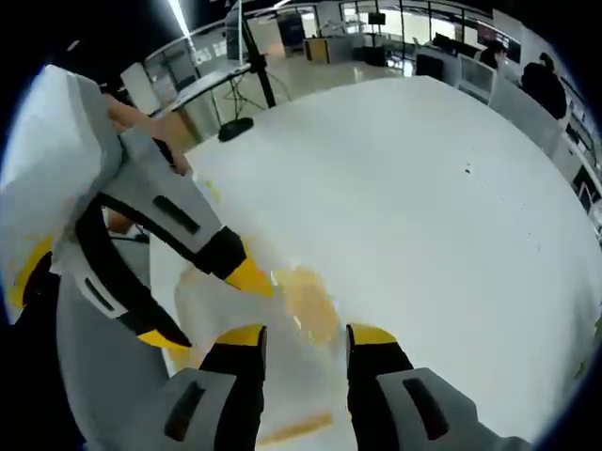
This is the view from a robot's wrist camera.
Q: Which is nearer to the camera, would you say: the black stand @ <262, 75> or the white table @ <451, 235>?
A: white table
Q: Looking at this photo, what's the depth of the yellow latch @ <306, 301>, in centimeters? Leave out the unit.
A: 21.3
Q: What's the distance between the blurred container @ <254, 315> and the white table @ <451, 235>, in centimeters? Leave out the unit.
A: 27.5
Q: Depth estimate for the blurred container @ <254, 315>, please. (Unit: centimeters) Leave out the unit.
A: 21.4
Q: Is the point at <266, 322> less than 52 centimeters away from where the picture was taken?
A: Yes.
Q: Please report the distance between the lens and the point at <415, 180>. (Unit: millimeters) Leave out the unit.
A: 274
